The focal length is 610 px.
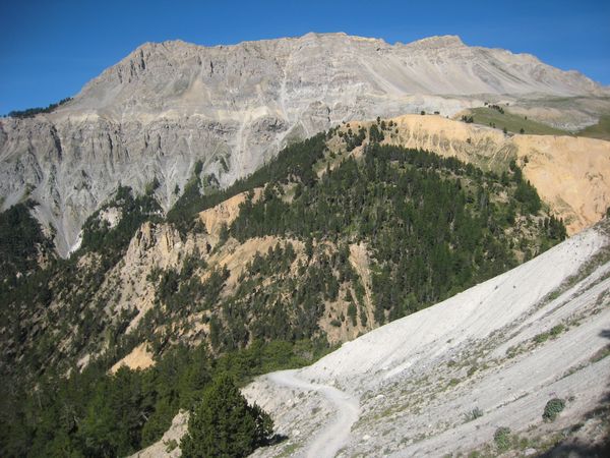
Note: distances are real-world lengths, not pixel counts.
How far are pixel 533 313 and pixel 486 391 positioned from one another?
50.3 feet

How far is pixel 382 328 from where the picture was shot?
6488 cm

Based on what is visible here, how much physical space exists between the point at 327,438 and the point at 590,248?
86.2 feet

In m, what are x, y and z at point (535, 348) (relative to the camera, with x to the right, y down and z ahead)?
(12.04, 6.25, 31.81)

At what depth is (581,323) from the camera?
31.5 meters

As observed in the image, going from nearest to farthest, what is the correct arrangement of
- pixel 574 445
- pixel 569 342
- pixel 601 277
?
pixel 574 445 < pixel 569 342 < pixel 601 277

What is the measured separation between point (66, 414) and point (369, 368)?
4501 cm

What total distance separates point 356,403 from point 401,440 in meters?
17.4

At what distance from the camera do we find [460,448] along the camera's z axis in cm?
2225

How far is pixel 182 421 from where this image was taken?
60.7 meters

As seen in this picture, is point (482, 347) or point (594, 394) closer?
point (594, 394)

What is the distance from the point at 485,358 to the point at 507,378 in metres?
7.37

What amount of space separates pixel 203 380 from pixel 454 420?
43052mm

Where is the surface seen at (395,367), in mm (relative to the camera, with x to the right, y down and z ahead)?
(7600, 11592, 50812)

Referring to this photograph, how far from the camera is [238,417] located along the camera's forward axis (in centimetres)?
4075

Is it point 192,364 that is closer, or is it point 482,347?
point 482,347

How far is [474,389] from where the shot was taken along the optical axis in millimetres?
30453

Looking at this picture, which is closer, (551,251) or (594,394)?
(594,394)

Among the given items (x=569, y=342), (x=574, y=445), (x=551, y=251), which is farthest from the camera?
(x=551, y=251)

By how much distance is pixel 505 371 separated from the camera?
3033 cm

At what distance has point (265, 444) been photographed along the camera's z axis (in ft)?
140

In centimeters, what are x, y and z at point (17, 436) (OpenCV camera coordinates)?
(-3739, 2693, 7919)

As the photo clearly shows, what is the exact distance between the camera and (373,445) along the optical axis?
30.2m
